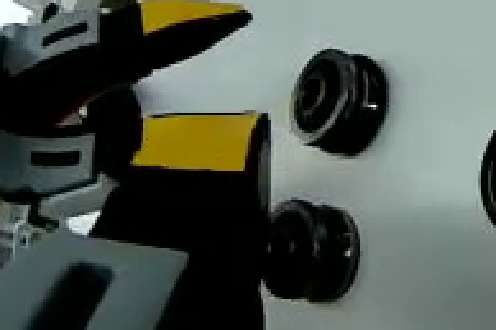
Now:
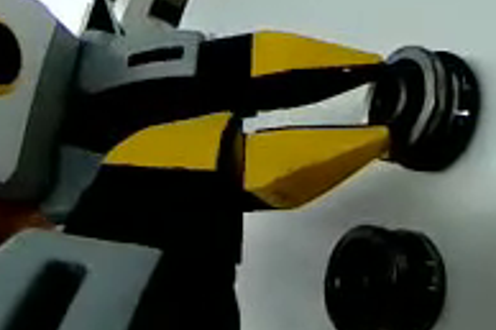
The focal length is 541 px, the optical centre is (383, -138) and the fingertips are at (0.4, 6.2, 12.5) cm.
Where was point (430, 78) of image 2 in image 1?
[346, 76]
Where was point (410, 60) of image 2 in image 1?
[329, 61]
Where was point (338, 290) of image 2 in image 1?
[269, 254]
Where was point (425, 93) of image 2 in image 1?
[341, 88]
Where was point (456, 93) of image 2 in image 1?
[366, 89]
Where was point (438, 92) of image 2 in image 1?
[351, 88]
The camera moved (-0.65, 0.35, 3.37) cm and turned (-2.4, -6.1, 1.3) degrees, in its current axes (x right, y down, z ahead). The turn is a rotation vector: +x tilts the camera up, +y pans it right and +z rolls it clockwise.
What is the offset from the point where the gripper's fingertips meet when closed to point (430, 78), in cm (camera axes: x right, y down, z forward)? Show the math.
In image 1: (346, 76)
Lens distortion: large, but it mostly cancels out here
Corrected for the turn = (346, 76) rotated by (2.4, 6.1, -1.3) degrees = (408, 50)
Disparity in y = 50 − 78 = -28 px
Pixels from centre = 50 − (-138) = 188 px
Depth = (focal length × move down − pixels from centre × move ahead) / disparity = (541 × 0.35 − 188 × 3.37) / (-28) = (189.35 − 633.56) / (-28) = -444.21 / (-28) = 15.9 cm
Right of the camera ≈ 1.5 cm
Down from the camera ≈ 6.7 cm
Offset = (right, down, depth) − fingertips = (1.5, 6.7, 15.9) − (0.4, 6.2, 12.5) = (1.1, 0.5, 3.4) cm
Between the fingers? no
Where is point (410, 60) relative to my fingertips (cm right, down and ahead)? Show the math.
In image 1: (329, 61)
Lens distortion: too large to triangulate
Estimated depth ≈ 17.3 cm
Right of the camera ≈ 0.9 cm
Down from the camera ≈ 6.6 cm
Offset = (right, down, depth) − fingertips = (0.9, 6.6, 17.3) − (0.4, 6.2, 12.5) = (0.5, 0.4, 4.8) cm
Between the fingers? no
